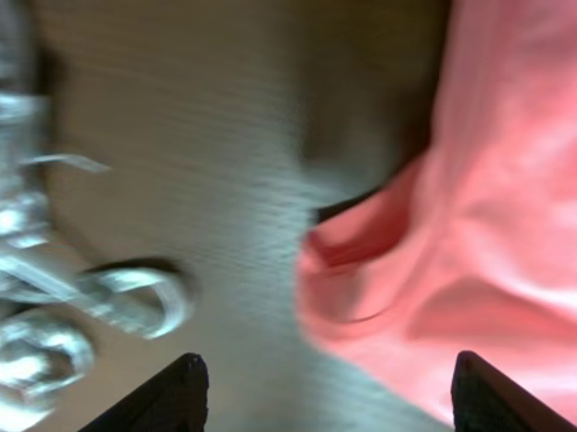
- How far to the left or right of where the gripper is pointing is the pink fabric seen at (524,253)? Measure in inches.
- The lateral move that lines the hand up with the pink fabric seen at (524,253) is 2.9 in to the right.
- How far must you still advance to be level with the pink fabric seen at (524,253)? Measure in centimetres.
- The forward distance from the fingertips along the tool axis to the pink fabric seen at (524,253) is 5.7 cm.
